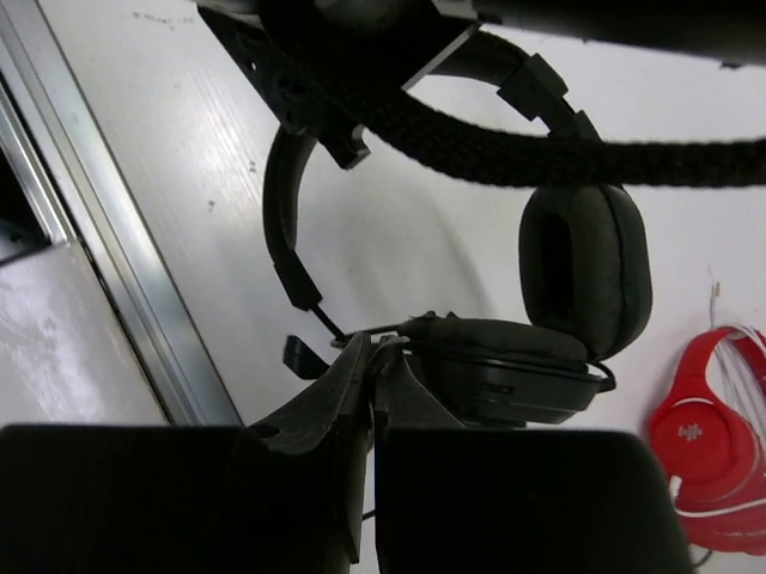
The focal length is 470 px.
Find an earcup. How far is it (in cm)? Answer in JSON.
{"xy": [583, 256], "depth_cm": 20.4}
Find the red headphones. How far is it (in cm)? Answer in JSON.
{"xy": [709, 449], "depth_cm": 36.4}
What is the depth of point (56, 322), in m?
0.299
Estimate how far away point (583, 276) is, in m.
0.206
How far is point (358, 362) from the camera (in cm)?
11.3
